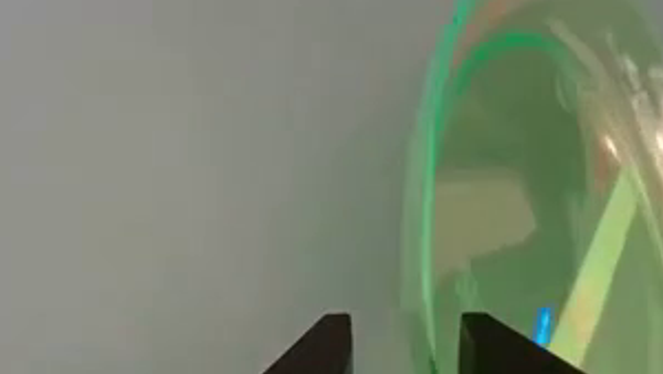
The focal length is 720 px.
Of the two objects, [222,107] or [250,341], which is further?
[222,107]

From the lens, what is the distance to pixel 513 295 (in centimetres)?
18.2

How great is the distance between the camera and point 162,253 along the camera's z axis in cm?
16.0

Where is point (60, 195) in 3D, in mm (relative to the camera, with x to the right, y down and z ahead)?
(-59, 2, 157)

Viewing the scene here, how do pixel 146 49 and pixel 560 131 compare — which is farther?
pixel 560 131

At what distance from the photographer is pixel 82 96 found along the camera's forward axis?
0.552 feet

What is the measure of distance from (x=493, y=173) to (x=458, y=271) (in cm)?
3.2

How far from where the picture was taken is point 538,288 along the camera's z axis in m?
0.185

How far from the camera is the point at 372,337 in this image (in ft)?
0.553

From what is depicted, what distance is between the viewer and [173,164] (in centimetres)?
16.9

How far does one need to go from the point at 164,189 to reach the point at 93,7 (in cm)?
5.0

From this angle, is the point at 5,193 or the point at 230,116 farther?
the point at 230,116

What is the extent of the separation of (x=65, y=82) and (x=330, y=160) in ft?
0.217

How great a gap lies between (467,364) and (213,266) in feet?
0.264

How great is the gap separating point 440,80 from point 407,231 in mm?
46

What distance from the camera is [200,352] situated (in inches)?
6.07

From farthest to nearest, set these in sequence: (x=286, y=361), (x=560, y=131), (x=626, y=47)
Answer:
(x=626, y=47)
(x=560, y=131)
(x=286, y=361)

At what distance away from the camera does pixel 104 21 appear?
178 millimetres

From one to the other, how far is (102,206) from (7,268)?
2.4cm

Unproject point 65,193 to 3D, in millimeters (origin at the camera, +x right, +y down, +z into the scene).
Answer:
(-59, 2, 158)

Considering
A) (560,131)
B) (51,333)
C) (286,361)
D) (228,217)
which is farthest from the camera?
(560,131)

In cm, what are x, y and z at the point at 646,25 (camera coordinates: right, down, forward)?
(10.6, -5.4, 24.3)

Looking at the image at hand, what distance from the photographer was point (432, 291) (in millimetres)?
174
